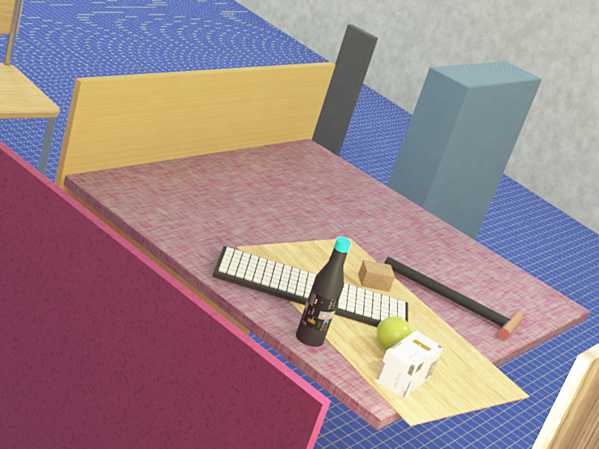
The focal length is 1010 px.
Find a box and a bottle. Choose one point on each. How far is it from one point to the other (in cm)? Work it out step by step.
Box: pixel (409, 364), depth: about 192.5 cm
Bottle: pixel (323, 297), depth: about 197.8 cm
Difference across the image: about 20.2 cm
Depth difference = 197.8 - 192.5 = 5.3 cm
Straight-line distance = sqrt(difference across the image^2 + depth difference^2) = sqrt(20.2^2 + 5.3^2) = 20.9 cm
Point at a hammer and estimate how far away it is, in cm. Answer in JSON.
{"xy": [460, 298], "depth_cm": 235.1}
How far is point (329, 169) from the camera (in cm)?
287.9
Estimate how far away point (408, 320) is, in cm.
220.4
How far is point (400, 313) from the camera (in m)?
2.217
